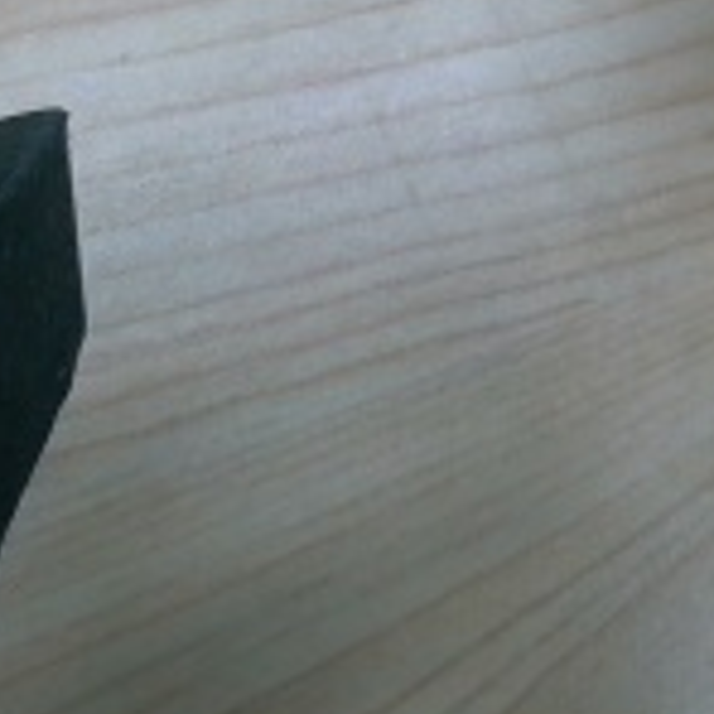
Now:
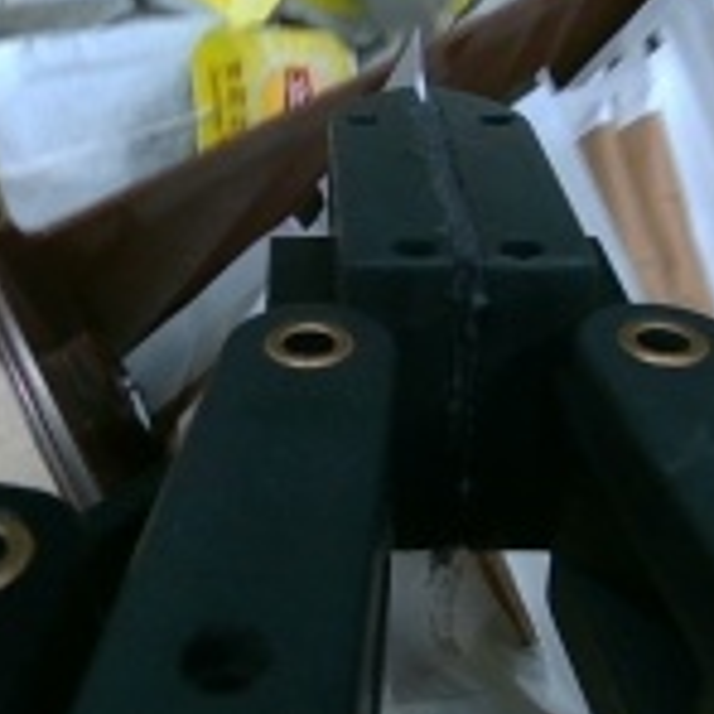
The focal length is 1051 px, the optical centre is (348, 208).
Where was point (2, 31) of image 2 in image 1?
out of view
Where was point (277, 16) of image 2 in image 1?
out of view
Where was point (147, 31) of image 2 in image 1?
out of view
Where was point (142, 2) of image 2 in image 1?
out of view
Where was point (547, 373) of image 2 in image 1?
on the gripper
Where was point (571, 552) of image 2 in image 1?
on the gripper
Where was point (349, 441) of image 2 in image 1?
on the gripper
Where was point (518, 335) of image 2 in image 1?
on the gripper
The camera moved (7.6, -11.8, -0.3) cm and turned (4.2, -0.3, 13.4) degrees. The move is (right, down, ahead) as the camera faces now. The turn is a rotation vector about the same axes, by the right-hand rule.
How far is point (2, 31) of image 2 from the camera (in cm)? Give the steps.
In image 1: out of view, so can't triangulate
Depth by eye ≈ 16.9 cm
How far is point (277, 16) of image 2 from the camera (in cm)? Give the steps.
In image 1: out of view, so can't triangulate
Depth by eye ≈ 18.2 cm
